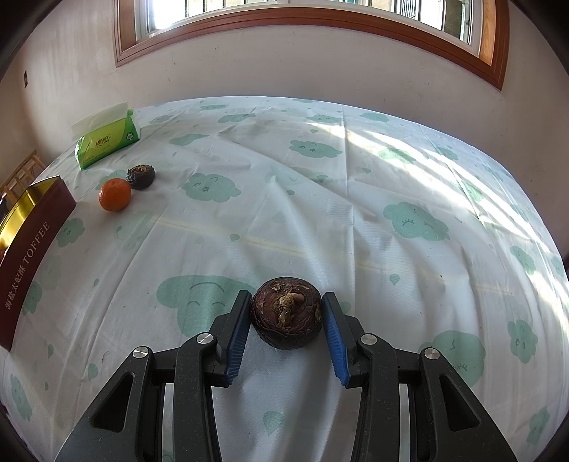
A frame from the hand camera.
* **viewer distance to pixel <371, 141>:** 28.3 cm
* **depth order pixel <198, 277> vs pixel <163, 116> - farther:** pixel <163, 116>
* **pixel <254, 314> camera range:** 10.5 cm
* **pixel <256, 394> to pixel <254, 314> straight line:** 4.4 cm
